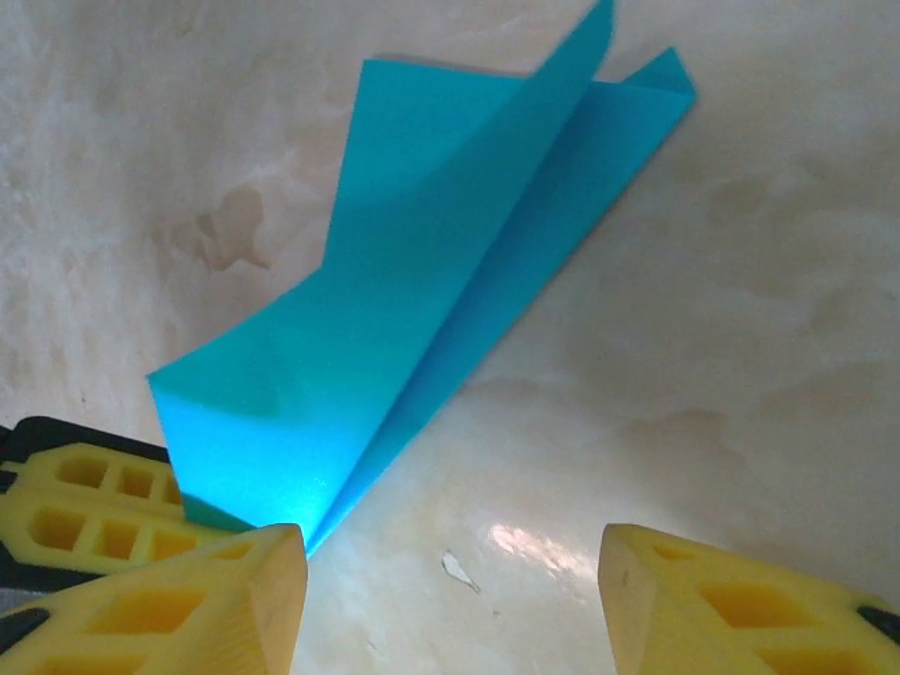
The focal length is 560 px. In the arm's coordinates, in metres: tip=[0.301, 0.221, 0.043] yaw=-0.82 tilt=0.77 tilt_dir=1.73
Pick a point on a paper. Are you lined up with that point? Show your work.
Paper: pixel (423, 281)
Where the gripper would land if lowered straight down: (548, 501)
Error right in the picture ≈ -0.023 m
Error up in the picture ≈ 0.047 m
Picture right, in the arm's axes = (cos(yaw), sin(yaw)) = (cos(-0.82), sin(-0.82)) = (0.682, -0.731)
Picture up, in the arm's axes = (-sin(yaw), cos(yaw)) = (0.731, 0.682)
Move = error right × picture right + error up × picture up = -0.023 × (0.682, -0.731) + 0.047 × (0.731, 0.682) = (0.019, 0.049) m
Target = tip + move = (0.301, 0.221) + (0.019, 0.049) = (0.320, 0.270) m
Length of the move = √(0.019² + 0.049²) = 0.053 m
Lined up (within 0.02 m)? 0.053 ≥ 0.02, so no
